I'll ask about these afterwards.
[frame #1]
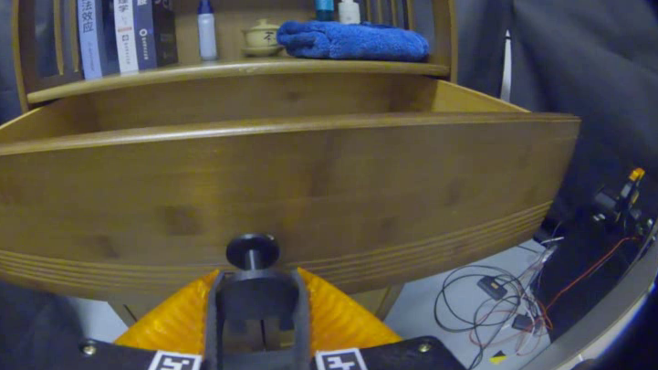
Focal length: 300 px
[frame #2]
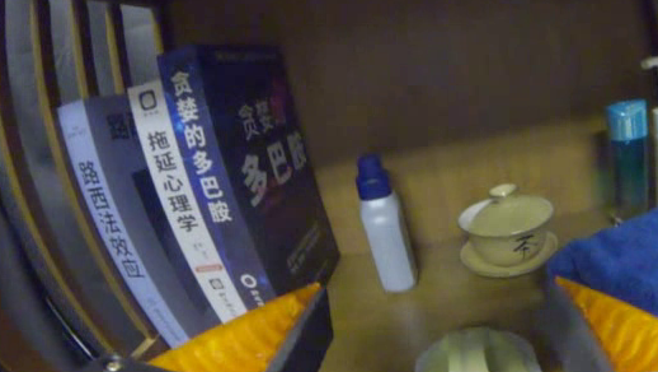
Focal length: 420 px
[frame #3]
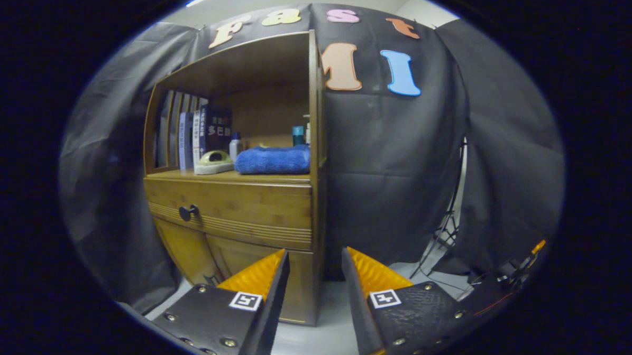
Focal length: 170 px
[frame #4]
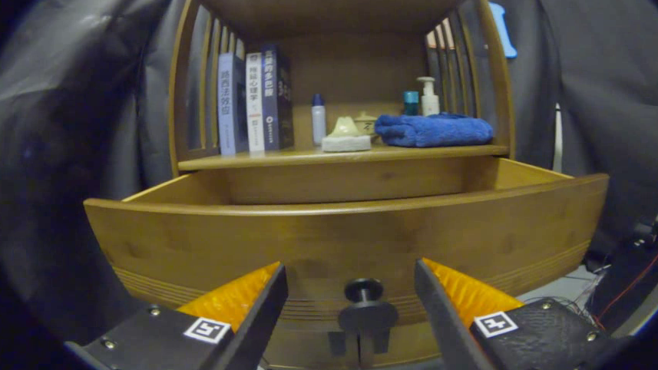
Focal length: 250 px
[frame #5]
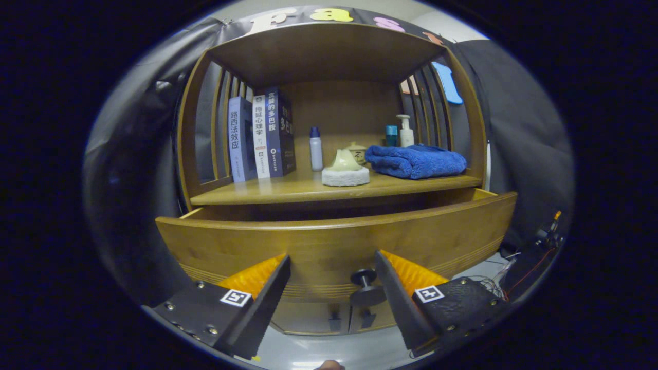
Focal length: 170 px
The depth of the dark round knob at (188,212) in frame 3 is 30.1 cm.
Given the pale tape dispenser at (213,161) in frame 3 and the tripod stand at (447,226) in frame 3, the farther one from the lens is the tripod stand.
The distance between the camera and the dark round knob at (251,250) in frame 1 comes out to 14.7 cm.
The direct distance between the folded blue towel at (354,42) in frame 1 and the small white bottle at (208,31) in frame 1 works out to 29.7 cm.
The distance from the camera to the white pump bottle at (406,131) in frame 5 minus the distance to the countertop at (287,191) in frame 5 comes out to 22.6 cm.
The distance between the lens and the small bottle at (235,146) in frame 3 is 59.9 cm.
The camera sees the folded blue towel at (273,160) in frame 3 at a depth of 33.5 cm.
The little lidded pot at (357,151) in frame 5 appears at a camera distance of 44.5 cm.
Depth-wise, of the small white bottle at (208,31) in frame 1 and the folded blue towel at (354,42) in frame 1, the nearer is the folded blue towel.
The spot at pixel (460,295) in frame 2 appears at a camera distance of 33.3 cm.
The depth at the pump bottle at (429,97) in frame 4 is 57.5 cm.
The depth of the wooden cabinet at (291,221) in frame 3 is 30.6 cm.
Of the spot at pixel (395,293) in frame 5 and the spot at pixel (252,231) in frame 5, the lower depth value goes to the spot at pixel (395,293) in frame 5.
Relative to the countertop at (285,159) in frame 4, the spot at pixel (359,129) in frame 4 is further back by 21.6 cm.
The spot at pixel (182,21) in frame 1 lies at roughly 49.2 cm from the camera.
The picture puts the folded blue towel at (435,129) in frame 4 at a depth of 35.9 cm.
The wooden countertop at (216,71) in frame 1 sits 27.8 cm from the camera.
